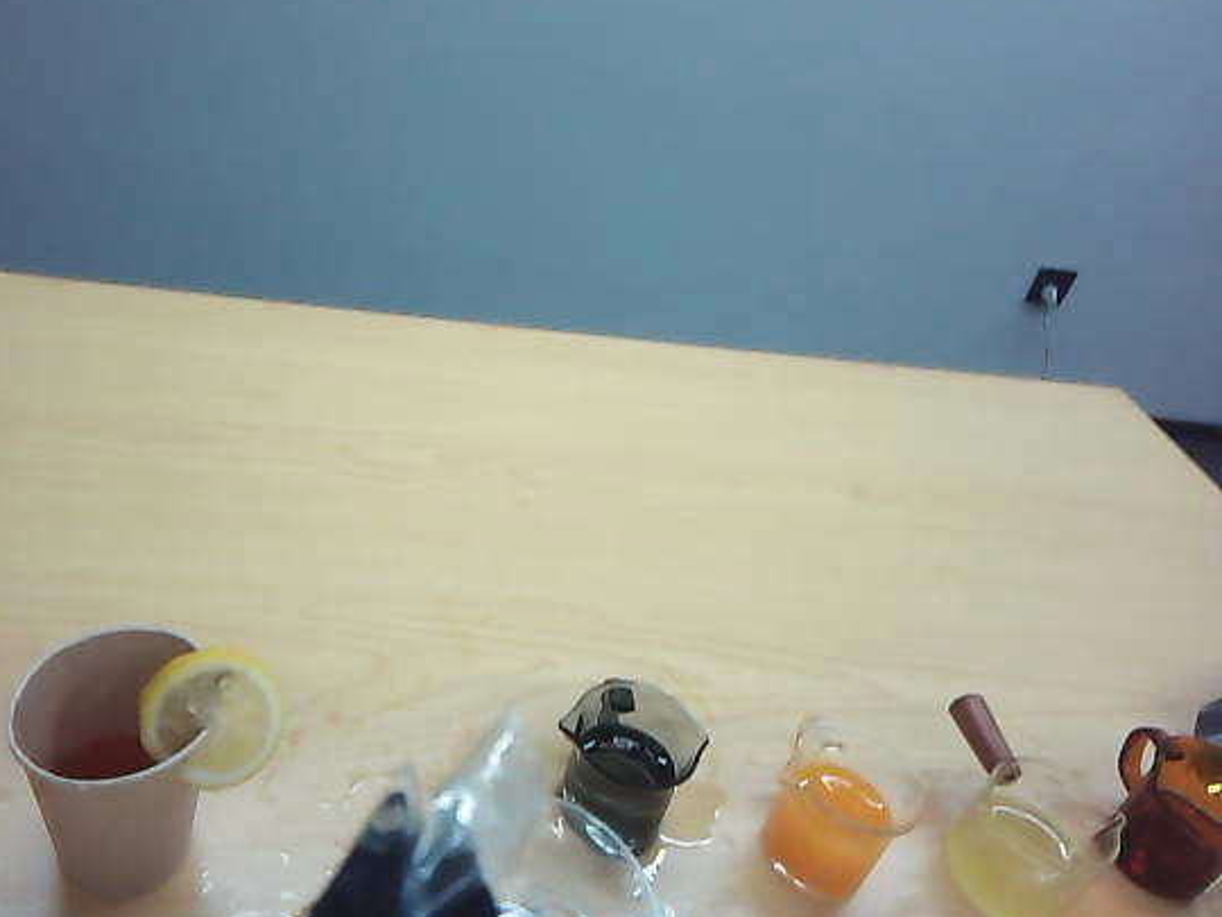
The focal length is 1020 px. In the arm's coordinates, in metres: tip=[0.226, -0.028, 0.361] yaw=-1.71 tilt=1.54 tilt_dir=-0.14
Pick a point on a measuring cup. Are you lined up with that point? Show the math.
Measuring cup: at (630, 750)
Spot straight below the gripper: below the image
Error right in the image ≈ 0.093 m
Error up in the image ≈ 0.261 m
Image right, in the arm's axes = (cos(yaw), sin(yaw)) = (cos(-1.71), sin(-1.71)) = (-0.139, -0.990)
Image up, in the arm's axes = (-sin(yaw), cos(yaw)) = (0.990, -0.139)
Move = error right × image right + error up × image up = 0.093 × (-0.139, -0.990) + 0.261 × (0.990, -0.139) = (0.245, -0.128) m
Target = tip + move = (0.226, -0.028) + (0.245, -0.128) = (0.471, -0.156) m
Distance to move = √(0.245² + (-0.128)²) = 0.276 m
Lined up (within 0.02 m)? 0.276 ≥ 0.02, so no
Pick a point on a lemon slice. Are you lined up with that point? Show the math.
Lemon slice: at (236, 721)
Spot straight below the gripper: below the image
Error right in the image ≈ -0.070 m
Error up in the image ≈ 0.212 m
Image right, in the arm's axes = (cos(yaw), sin(yaw)) = (cos(-1.71), sin(-1.71)) = (-0.139, -0.990)
Image up, in the arm's axes = (-sin(yaw), cos(yaw)) = (0.990, -0.139)
Move = error right × image right + error up × image up = -0.070 × (-0.139, -0.990) + 0.212 × (0.990, -0.139) = (0.220, 0.040) m
Target = tip + move = (0.226, -0.028) + (0.220, 0.040) = (0.446, 0.012) m
Distance to move = √(0.220² + 0.040²) = 0.224 m
Lined up (within 0.02 m)? 0.224 ≥ 0.02, so no
